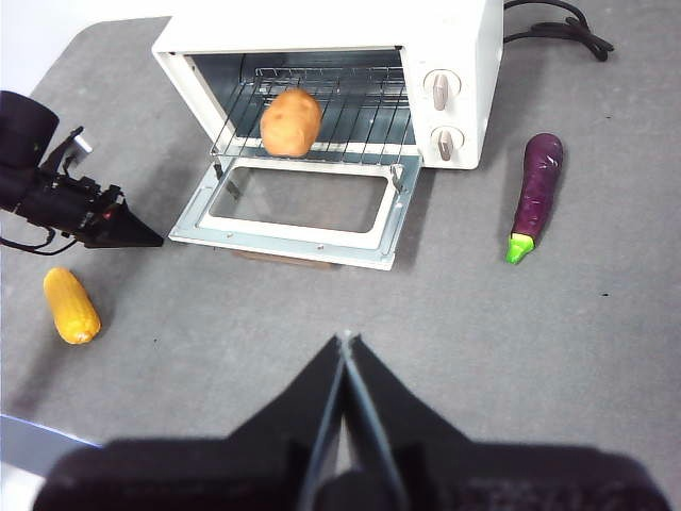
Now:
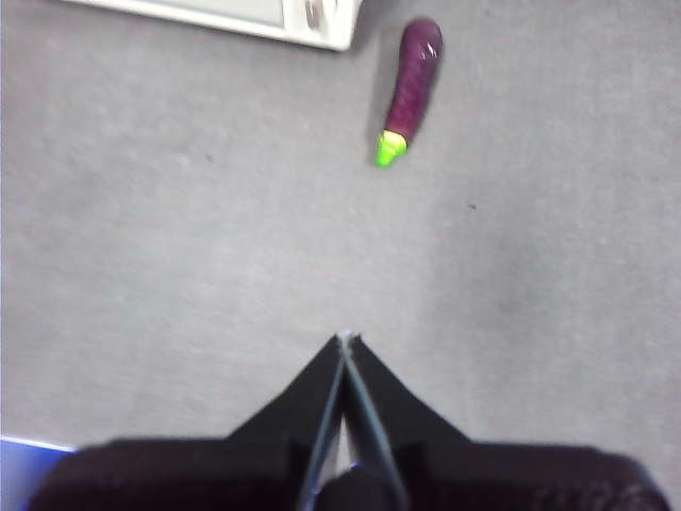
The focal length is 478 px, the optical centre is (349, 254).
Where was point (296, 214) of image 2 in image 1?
[439, 306]
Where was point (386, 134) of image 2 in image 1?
[514, 235]
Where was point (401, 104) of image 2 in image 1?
[526, 209]
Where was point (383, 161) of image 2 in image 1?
[513, 258]
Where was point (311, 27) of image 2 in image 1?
[444, 159]
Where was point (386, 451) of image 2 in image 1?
on the gripper
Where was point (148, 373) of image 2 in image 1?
hidden
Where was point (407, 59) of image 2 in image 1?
[529, 170]
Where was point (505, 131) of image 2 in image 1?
[635, 222]
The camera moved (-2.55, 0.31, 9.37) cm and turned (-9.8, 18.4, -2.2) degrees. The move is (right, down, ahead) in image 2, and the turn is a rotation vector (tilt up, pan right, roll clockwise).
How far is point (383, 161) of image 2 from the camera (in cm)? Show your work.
Same point in image 1: (513, 258)
Lens distortion: small
Without the rotation = (513, 258) rotated by (9.8, -18.4, 2.2) degrees = (355, 180)
Parallax in x = 355 − 383 = -28 px
Pixels from centre = 355 − 349 = 6 px
Depth = (focal length × move right − pixels from centre × move ahead) ÷ parallax = (478 × (-2.55) − 6 × 9.37) ÷ (-28) = (-1218.9 − 56.22) ÷ (-28) = -1275.12 ÷ (-28) = 45.5 cm
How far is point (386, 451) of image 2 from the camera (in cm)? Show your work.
Same point in image 1: it moves with the camera, so can't triangulate
Estimated depth ≈ 7.7 cm
